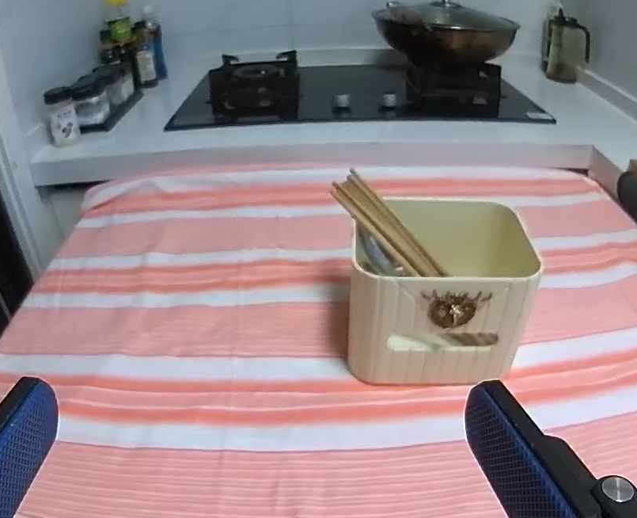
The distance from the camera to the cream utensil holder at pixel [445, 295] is 0.376 m.
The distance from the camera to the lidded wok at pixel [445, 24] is 0.866 m.
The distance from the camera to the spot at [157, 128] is 0.870 m.
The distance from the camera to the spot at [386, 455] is 0.380 m.
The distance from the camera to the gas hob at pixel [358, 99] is 0.955 m.
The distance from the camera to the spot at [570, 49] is 1.087 m.
